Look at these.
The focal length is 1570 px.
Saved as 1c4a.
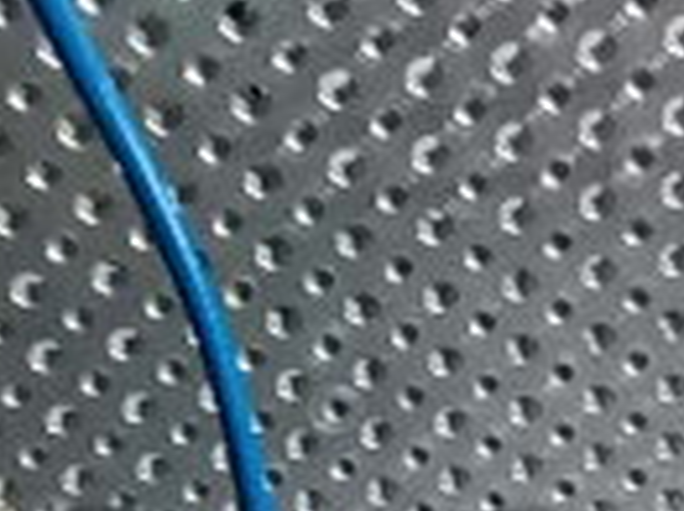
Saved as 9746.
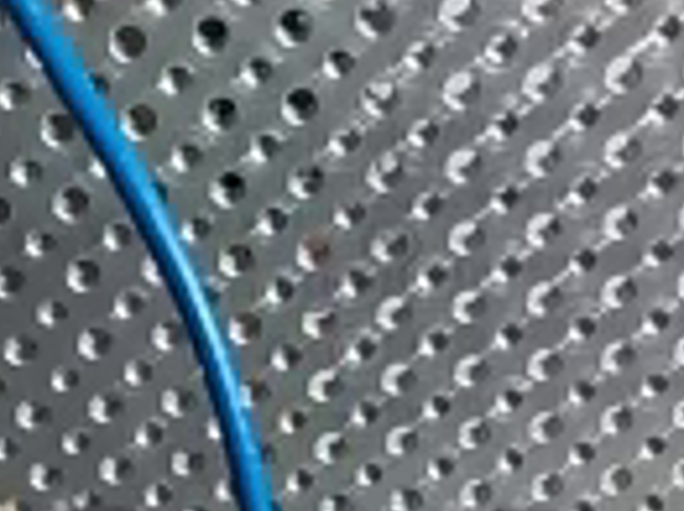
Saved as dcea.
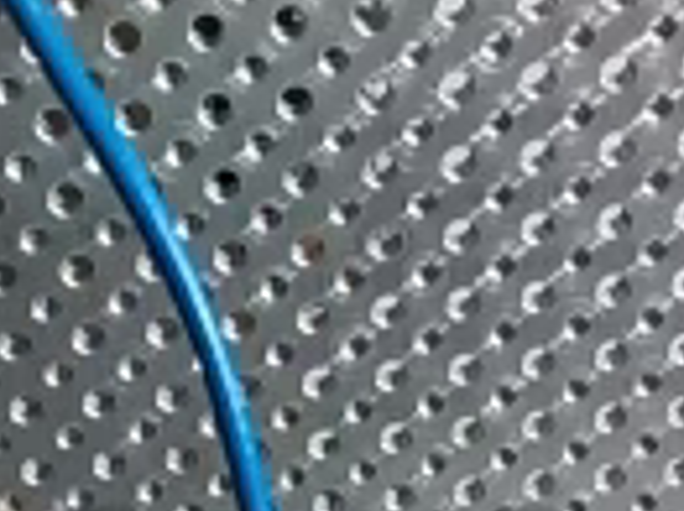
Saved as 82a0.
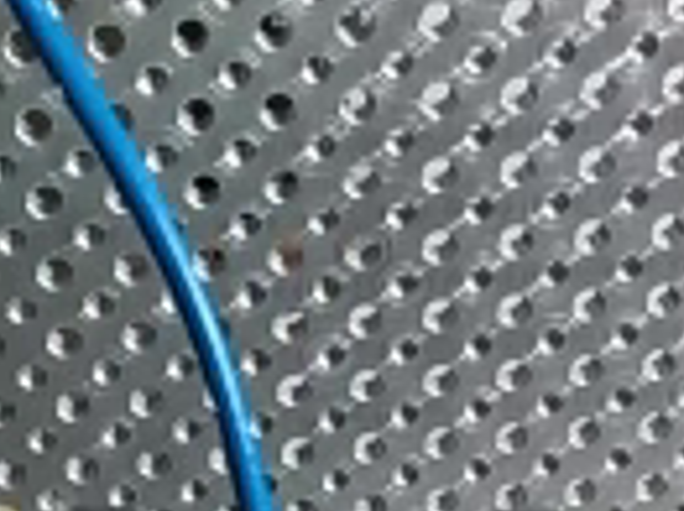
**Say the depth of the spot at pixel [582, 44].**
Maybe 389 millimeters.

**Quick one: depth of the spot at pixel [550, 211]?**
It's about 407 millimeters away.

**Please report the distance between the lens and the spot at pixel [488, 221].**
That's 407 millimeters.

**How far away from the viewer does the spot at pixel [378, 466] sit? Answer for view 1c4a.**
Approximately 418 millimeters.

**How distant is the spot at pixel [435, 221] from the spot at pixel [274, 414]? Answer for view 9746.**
Just about 71 millimeters.

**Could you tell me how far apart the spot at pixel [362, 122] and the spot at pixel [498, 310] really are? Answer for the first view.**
Just about 65 millimeters.

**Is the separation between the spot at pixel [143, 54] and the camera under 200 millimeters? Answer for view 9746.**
No.

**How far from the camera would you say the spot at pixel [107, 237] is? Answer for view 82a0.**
Around 400 millimeters.

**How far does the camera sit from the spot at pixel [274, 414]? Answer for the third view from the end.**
Approximately 427 millimeters.

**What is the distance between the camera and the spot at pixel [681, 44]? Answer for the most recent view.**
Close to 392 millimeters.

